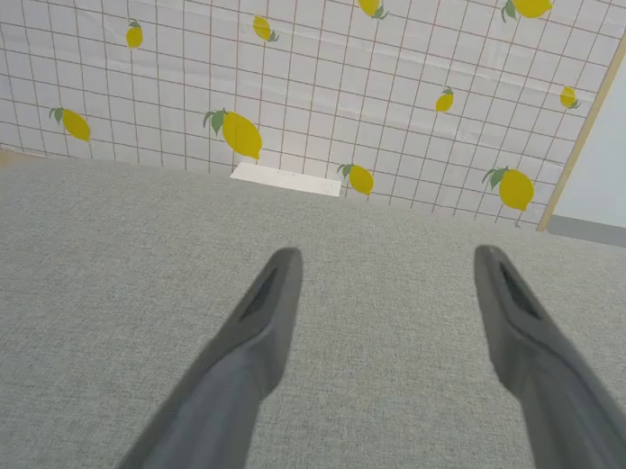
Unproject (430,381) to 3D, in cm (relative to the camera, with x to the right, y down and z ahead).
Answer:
(6.6, 8.3, 24.6)

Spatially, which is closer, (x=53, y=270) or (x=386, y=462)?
(x=386, y=462)

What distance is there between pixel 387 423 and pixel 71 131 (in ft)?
3.281

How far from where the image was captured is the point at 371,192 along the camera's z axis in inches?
38.10

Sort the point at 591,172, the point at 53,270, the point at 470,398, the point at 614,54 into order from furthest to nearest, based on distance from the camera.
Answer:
the point at 591,172 > the point at 614,54 > the point at 53,270 > the point at 470,398

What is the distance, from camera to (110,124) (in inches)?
38.44

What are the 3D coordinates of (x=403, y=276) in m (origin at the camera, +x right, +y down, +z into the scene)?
(0.067, 0.031, 0.328)

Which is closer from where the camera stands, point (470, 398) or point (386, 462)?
point (386, 462)

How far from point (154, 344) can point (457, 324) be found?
18.4cm

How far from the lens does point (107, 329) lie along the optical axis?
0.259 metres

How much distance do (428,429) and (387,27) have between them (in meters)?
0.754

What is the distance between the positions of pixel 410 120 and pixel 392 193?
16.8cm

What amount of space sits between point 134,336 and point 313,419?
0.359ft

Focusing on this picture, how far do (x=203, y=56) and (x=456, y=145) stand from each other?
525mm

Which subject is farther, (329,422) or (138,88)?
(138,88)

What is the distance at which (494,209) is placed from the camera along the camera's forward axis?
3.123 feet

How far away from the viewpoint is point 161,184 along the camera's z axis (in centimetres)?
41.7

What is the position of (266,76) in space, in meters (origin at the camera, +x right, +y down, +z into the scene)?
(-0.091, -0.307, 0.876)

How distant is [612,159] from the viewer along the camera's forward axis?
40.21 inches

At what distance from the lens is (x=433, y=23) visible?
0.783m

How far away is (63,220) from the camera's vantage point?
349 millimetres

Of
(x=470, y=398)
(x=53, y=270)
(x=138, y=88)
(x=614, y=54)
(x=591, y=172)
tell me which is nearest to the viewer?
(x=470, y=398)

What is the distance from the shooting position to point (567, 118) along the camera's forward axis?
830 mm
